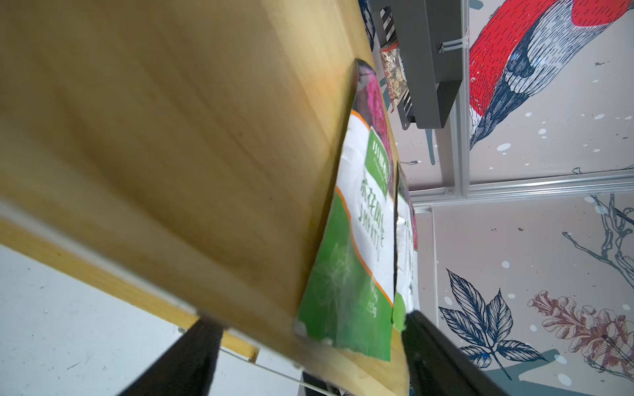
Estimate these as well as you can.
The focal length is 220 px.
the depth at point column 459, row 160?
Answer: It's roughly 550 mm from the lens.
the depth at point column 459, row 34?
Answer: It's roughly 338 mm from the lens.
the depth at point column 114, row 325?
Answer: It's roughly 284 mm from the lens.
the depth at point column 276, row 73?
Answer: It's roughly 81 mm from the lens.
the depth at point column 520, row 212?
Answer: It's roughly 593 mm from the lens.
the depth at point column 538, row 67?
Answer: It's roughly 408 mm from the lens.
